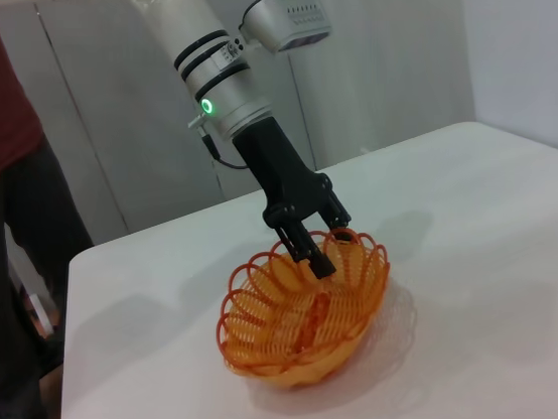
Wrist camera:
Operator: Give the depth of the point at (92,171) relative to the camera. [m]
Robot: 2.135 m
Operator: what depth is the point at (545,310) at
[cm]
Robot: 48.8 cm
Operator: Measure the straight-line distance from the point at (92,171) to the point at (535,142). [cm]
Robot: 166.2 cm
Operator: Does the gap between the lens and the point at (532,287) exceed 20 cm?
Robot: yep
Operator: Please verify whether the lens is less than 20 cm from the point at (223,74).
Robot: nope
